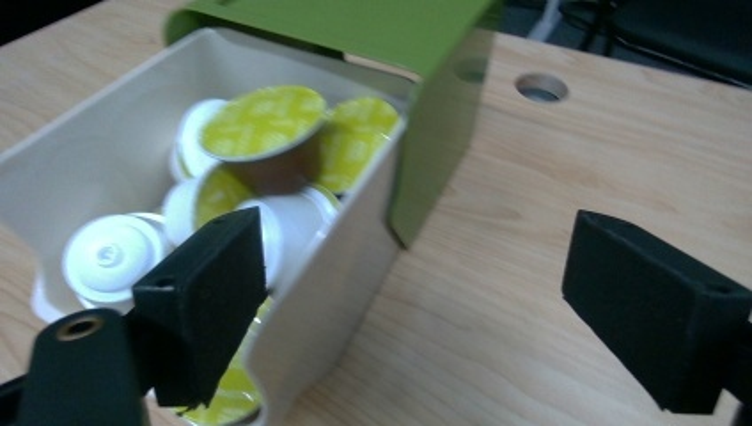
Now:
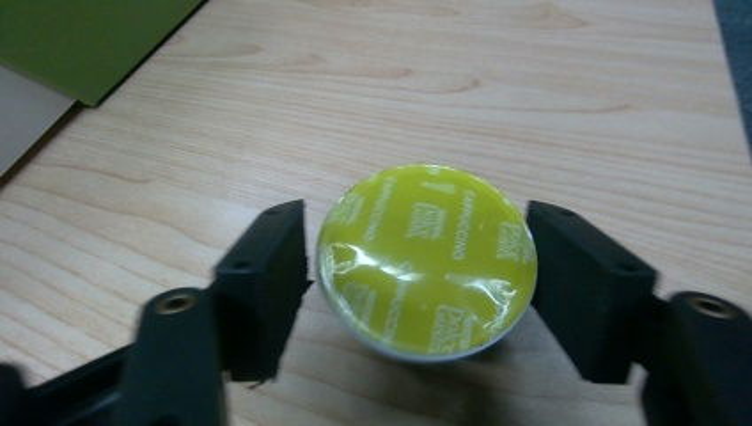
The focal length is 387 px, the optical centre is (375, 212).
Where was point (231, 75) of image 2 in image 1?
[505, 238]
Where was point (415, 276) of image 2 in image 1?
out of view
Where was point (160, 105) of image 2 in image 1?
[457, 257]
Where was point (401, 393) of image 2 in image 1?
out of view
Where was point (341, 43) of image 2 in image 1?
hidden
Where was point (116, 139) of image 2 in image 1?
[432, 283]
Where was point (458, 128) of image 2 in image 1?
hidden
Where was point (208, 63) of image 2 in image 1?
[482, 221]
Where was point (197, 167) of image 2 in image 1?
[505, 324]
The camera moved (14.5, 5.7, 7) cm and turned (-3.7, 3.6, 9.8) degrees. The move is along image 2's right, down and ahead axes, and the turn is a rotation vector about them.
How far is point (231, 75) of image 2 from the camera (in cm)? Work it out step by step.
In image 1: (505, 238)
Lens distortion: small
Corrected for the turn = (505, 238) rotated by (3.7, -3.6, -9.8) degrees = (479, 193)
Shift in x = 479 - 231 = 248 px
Pixels from centre = 479 - 375 = 104 px
Depth = (focal length · move right - pixels from centre · move ahead) / shift = (387 · 14.5 - 104 · 7) / 248 = (5611.5 - 728) / 248 = 4883.5 / 248 = 19.7 cm
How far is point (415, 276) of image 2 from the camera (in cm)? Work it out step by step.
In image 1: out of view, so can't triangulate
Depth by eye ≈ 7.4 cm
